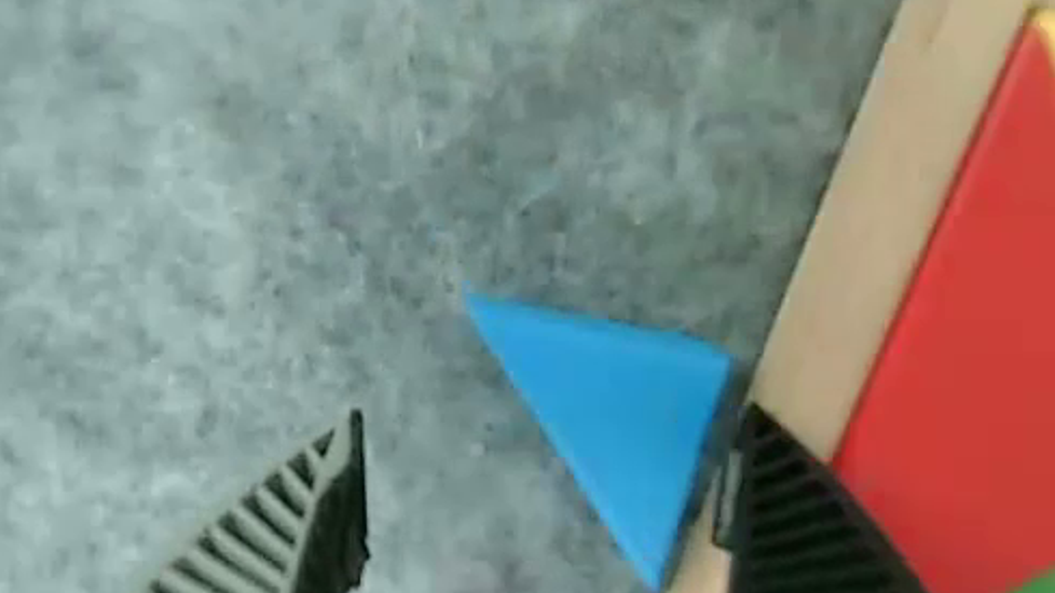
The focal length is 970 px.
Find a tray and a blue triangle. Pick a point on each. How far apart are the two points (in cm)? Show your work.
Tray: pixel (870, 277), depth ≈ 11.7 cm
Blue triangle: pixel (609, 406), depth ≈ 12.1 cm
Offset across the image ≈ 3.4 cm
Depth offset = 12.1 − 11.7 = 0.4 cm
Straight-line distance = √(offset across the image² + depth offset²) = √(3.4² + 0.4²) = 3.4 cm
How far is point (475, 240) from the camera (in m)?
0.123
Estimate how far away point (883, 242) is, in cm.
11.5
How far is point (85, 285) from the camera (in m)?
0.123
